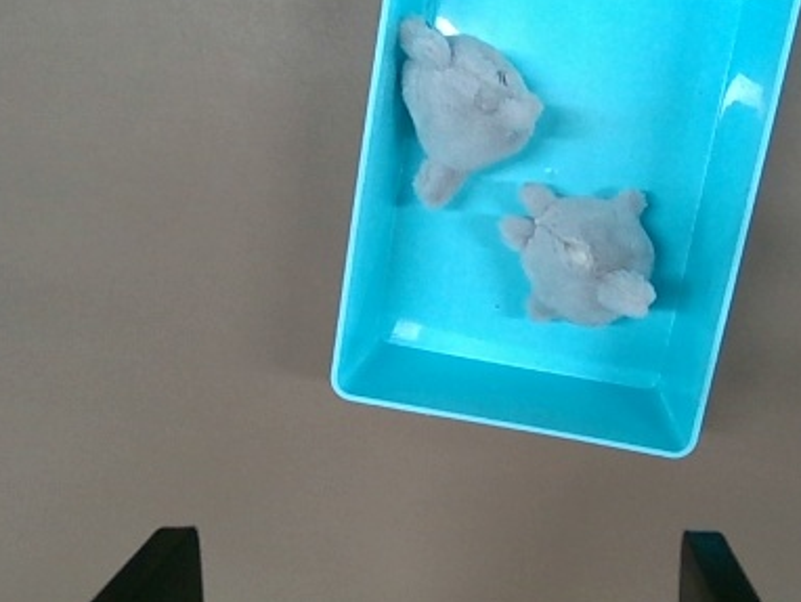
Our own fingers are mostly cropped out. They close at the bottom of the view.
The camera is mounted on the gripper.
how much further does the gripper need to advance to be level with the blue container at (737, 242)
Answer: 0.351 m
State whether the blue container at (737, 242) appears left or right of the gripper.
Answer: right
